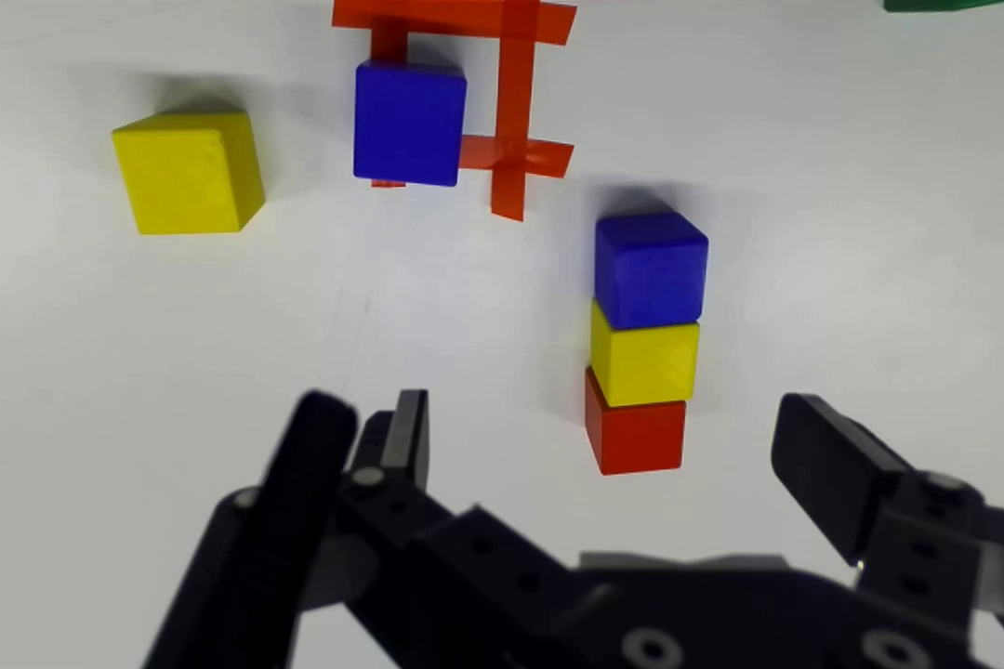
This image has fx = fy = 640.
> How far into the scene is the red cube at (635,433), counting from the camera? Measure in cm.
That's 37.9 cm.
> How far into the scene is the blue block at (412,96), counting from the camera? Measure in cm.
That's 28.5 cm.
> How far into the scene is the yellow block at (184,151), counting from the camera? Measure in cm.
That's 29.2 cm.
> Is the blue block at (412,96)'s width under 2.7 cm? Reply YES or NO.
NO.
